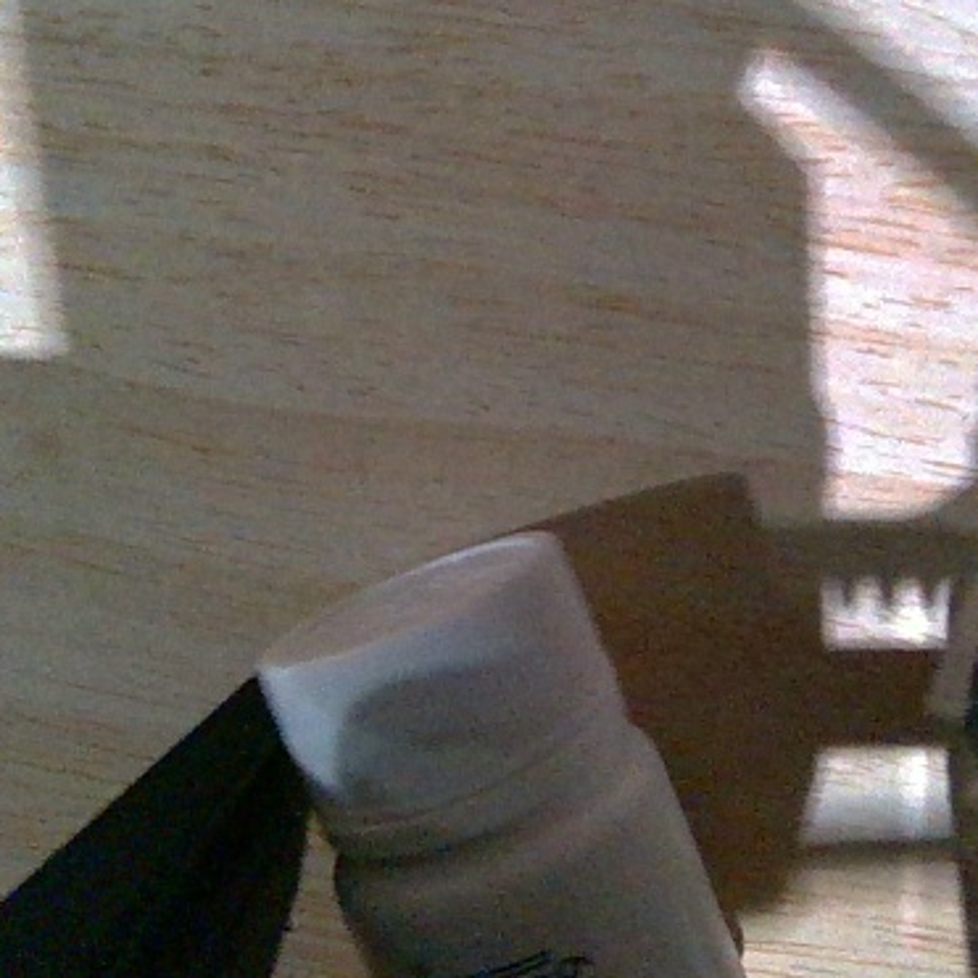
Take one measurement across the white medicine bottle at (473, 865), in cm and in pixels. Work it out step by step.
True span ≈ 2.8 cm
Endpoints: (345, 915), (670, 789)
Apparent span = √((670 − 345)² + (915 − 789)²) = 349 px
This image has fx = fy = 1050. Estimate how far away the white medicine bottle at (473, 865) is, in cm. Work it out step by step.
Distance from the camera = focal length × true span / apparent span = 1050 × 2.8 / 349 = 8.4 cm
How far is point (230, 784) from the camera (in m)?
0.079
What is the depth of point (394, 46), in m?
0.097
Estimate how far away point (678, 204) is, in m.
0.099
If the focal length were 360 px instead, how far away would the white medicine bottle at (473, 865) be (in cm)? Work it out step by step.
Distance from the camera = focal length × true span / apparent span = 360 × 2.8 / 349 = 2.9 cm
